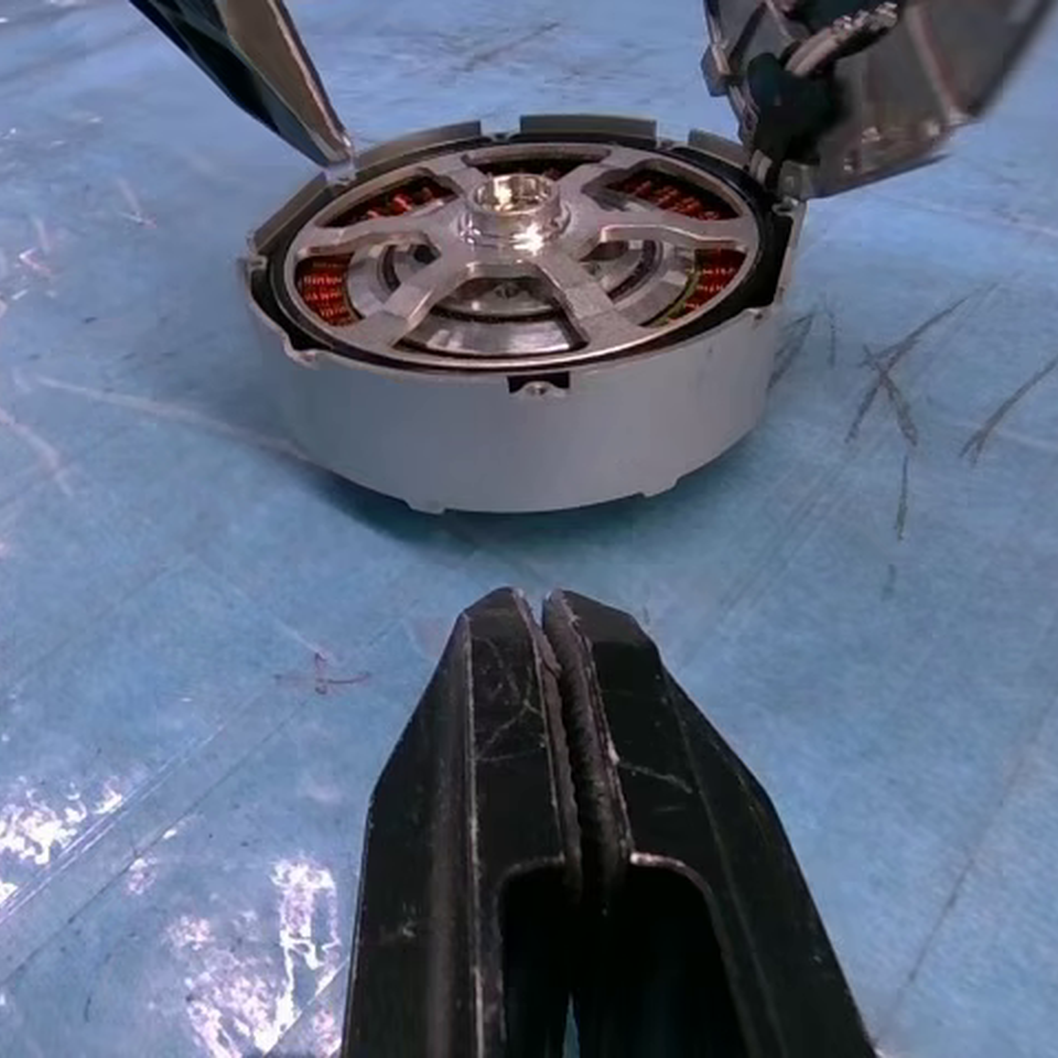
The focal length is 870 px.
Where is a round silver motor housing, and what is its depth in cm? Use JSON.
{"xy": [598, 419], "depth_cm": 12.2}
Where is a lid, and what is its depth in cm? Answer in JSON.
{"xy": [847, 93], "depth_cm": 13.4}
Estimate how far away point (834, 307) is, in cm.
17.8
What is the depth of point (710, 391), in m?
0.126
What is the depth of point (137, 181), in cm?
27.2
